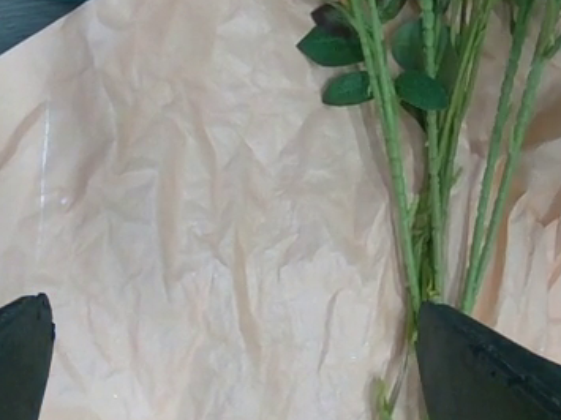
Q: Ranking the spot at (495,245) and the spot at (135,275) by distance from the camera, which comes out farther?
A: the spot at (495,245)
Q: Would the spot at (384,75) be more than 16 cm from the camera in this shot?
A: yes
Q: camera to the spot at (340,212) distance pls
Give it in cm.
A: 36.5 cm
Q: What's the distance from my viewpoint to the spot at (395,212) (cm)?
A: 36.7 cm
